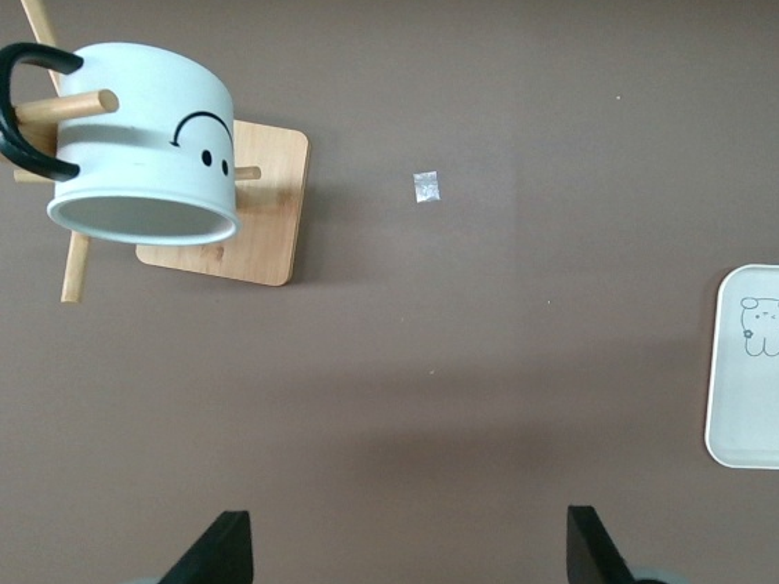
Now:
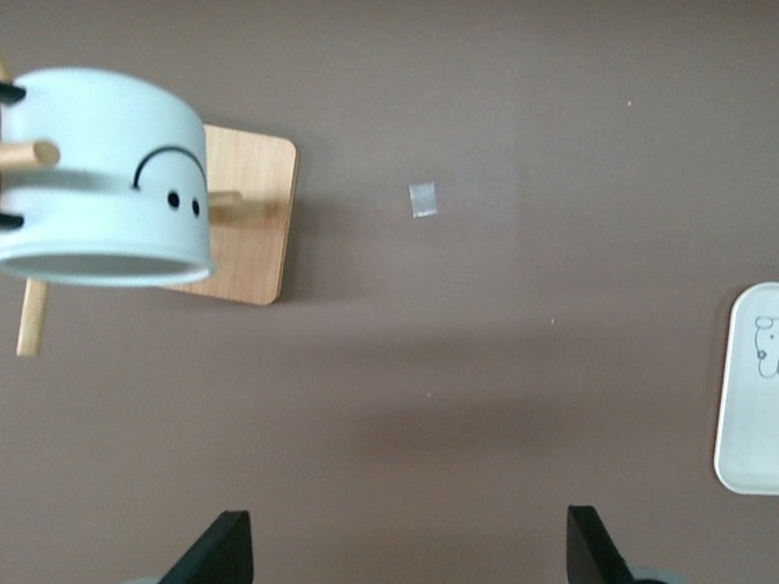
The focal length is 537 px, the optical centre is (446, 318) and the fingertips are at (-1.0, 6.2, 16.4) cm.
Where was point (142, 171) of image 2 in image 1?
[181, 131]
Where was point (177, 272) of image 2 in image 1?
[205, 232]
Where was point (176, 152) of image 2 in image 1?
[209, 117]
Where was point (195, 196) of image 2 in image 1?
[224, 158]
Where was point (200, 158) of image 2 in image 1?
[229, 127]
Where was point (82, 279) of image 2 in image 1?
[120, 237]
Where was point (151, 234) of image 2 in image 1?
[187, 184]
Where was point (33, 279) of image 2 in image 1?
[77, 233]
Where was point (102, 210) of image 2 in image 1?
[146, 161]
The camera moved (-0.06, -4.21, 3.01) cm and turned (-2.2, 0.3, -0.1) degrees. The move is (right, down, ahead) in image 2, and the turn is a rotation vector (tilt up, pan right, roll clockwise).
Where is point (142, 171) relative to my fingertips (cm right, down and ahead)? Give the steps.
Same point in image 1: (181, 131)
Lens distortion: small
With the camera's turn undone = (181, 131) rotated by (2.2, -0.3, 0.1) degrees = (174, 107)
Parallax in y = 107 - 171 = -64 px
Pixels from centre = 107 - 318 = -211 px
Depth = (focal length · move down - pixels from centre · move ahead) / parallax = (537 · (-4.21) - (-211) · 3.01) / (-64) = (-2260.77 - (-635.11)) / (-64) = -1625.66 / (-64) = 25.4 cm
Right of the camera ≈ -14.6 cm
Down from the camera ≈ -7.0 cm
Offset = (right, down, depth) - fingertips = (-14.6, -7.0, 25.4) - (-1.0, 6.2, 16.4) = (-13.6, -13.2, 9.0) cm
Is that point where the fingertips would close? no
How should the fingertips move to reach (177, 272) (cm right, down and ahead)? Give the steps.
Same point in image 1: (205, 232)
Lens distortion: small
With the camera's turn undone = (205, 232) rotated by (2.2, -0.3, 0.1) degrees = (200, 210)
Parallax in y = 210 - 272 = -62 px
Pixels from centre = 210 - 318 = -108 px
Depth = (focal length · move down - pixels from centre · move ahead) / parallax = (537 · (-4.21) - (-108) · 3.01) / (-62) = (-2260.77 - (-325.08)) / (-62) = -1935.69 / (-62) = 31.2 cm
Right of the camera = (x - centre x) · depth / focal length = (177 - 446) · 31.2 / 537 = -15.6 cm
Down from the camera = (y - centre y) · depth / focal length = (272 - 318) · 31.2 / 537 = -2.7 cm
Offset = (right, down, depth) - fingertips = (-15.6, -2.7, 31.2) - (-1.0, 6.2, 16.4) = (-14.6, -8.9, 14.8) cm
Is that point where the fingertips would close? no
